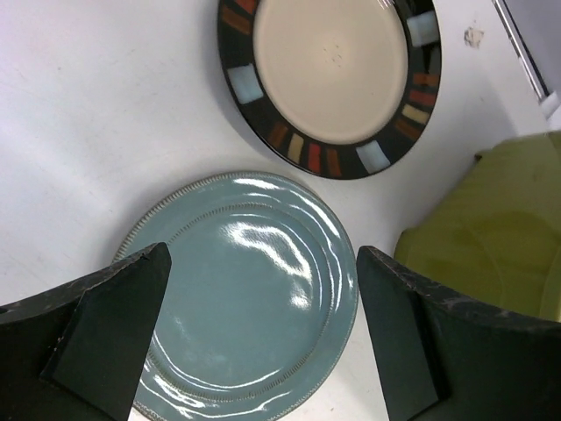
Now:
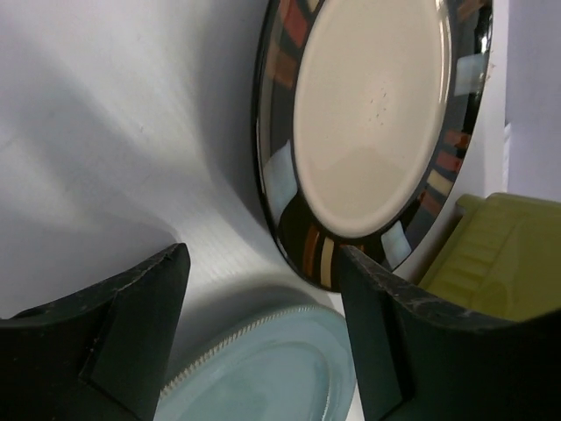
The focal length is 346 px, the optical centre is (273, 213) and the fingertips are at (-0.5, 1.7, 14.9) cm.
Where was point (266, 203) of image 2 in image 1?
[232, 91]
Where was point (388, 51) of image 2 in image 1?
[331, 17]
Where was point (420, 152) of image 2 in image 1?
[390, 91]
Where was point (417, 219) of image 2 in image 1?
[395, 141]
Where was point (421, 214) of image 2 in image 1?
[399, 137]
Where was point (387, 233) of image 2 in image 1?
[364, 147]
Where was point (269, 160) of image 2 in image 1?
[233, 68]
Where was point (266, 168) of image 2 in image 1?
[231, 71]
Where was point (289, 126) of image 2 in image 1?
[249, 55]
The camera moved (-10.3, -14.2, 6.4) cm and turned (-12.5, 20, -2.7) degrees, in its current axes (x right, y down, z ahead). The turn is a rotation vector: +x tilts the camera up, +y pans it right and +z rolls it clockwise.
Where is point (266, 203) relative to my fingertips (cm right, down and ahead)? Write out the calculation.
Match in image 1: (232, 91)
Lens distortion: small
With the camera's turn undone = (232, 91) rotated by (12.5, -20, 2.7) degrees = (94, -30)
Disparity in y = -30 - 203 = -233 px
Pixels from centre = -30 - 213 = -243 px
Depth = (focal length * move down - pixels from centre * move ahead) / disparity = (346 * (-14.2) - (-243) * 6.4) / (-233) = (-4913.2 - (-1555.2)) / (-233) = -3358 / (-233) = 14.4 cm
Right of the camera = (x - centre x) * depth / focal length = (266 - 273) * 14.4 / 346 = -0.3 cm
Down from the camera = (y - centre y) * depth / focal length = (203 - 213) * 14.4 / 346 = -0.4 cm
From the fingertips = (right, down, depth) - fingertips = (-0.3, -0.4, 14.4) - (-0.5, 1.7, 14.9) = (0.2, -2.1, -0.5) cm
Between the fingers? maybe
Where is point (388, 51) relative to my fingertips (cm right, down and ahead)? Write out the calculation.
Match in image 1: (331, 17)
Lens distortion: small
With the camera's turn undone = (331, 17) rotated by (12.5, -20, 2.7) degrees = (221, -98)
Disparity in x = 221 - 388 = -167 px
Pixels from centre = 221 - 273 = -52 px
Depth = (focal length * move right - pixels from centre * move ahead) / disparity = (346 * (-10.3) - (-52) * 6.4) / (-167) = (-3563.8 - (-332.8)) / (-167) = -3231 / (-167) = 19.3 cm
Right of the camera: about 6.5 cm
Down from the camera: about -9.2 cm
From the fingertips = (right, down, depth) - fingertips = (6.5, -9.2, 19.3) - (-0.5, 1.7, 14.9) = (7.0, -10.9, 4.4) cm
Between the fingers? no
